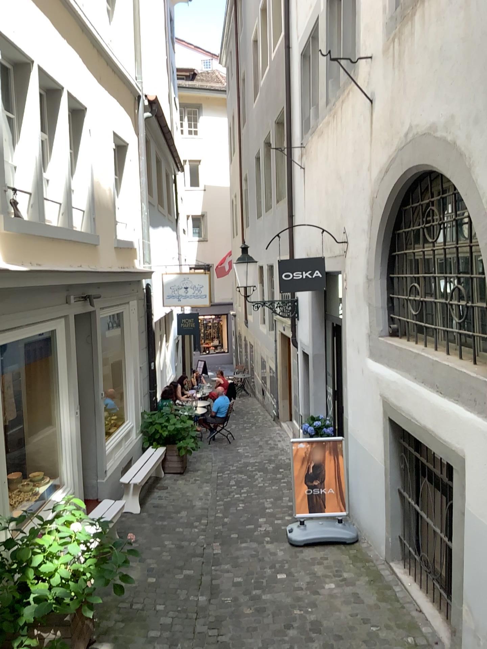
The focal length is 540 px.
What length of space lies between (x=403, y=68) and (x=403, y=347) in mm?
2297

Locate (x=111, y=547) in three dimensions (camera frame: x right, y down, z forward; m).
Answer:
(-1.04, 1.76, 4.24)

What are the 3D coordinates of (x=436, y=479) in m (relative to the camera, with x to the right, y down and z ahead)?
(1.49, 1.22, 4.23)

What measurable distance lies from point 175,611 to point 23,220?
12.0 ft

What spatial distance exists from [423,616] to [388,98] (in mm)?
4346

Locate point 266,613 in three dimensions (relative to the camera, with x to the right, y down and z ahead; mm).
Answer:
(184, 2459, 4586)

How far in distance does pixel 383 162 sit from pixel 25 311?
3450mm

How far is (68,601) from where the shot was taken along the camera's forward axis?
385 cm

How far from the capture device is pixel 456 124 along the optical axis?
3432mm

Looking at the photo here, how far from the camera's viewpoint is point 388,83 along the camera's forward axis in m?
4.61

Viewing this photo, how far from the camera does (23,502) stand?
4785 millimetres

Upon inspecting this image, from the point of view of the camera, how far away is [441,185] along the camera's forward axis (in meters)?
4.19

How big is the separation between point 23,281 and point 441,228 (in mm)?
3415

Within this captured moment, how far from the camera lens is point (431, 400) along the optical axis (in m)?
4.18

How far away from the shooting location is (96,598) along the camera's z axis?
13.1 feet

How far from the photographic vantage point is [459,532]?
3.80 m

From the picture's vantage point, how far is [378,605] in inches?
186
